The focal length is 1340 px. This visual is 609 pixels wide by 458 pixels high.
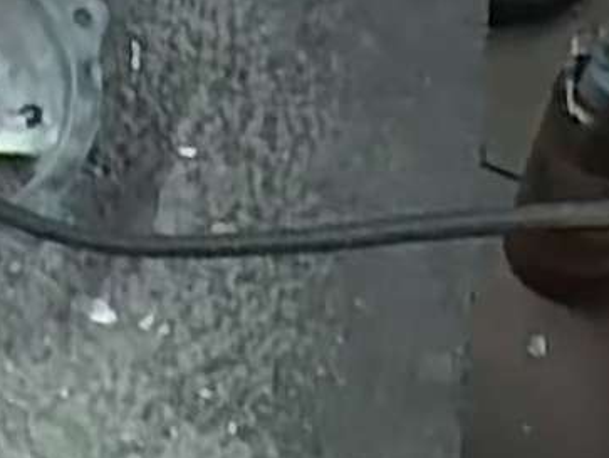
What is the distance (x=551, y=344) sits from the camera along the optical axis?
126.5 cm

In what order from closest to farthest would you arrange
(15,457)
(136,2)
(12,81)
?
(15,457), (12,81), (136,2)

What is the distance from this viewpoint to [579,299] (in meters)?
1.282

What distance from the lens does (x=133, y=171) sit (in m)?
0.361

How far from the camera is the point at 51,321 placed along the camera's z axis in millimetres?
332

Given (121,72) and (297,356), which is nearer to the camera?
(297,356)

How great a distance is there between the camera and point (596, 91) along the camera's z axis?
1.111 metres

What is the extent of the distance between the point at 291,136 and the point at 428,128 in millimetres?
40

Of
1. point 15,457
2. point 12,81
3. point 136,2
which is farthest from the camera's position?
point 136,2

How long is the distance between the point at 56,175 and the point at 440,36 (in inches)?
5.11

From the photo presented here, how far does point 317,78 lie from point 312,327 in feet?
0.271

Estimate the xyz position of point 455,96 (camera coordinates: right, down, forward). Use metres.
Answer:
(0.044, -0.038, 0.389)

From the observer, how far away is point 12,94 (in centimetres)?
35.4

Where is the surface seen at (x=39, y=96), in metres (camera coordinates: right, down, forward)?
(-0.070, -0.035, 0.350)

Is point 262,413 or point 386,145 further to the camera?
point 386,145

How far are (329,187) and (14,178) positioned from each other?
85mm

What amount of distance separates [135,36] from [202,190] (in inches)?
2.34

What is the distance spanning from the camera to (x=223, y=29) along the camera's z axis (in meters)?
0.391

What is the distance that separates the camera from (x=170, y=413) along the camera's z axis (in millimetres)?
321

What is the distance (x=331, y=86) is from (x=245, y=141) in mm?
32

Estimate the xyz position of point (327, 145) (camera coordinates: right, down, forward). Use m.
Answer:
(0.006, -0.023, 0.369)

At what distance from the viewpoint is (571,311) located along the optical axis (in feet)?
4.202

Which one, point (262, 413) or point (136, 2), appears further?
point (136, 2)
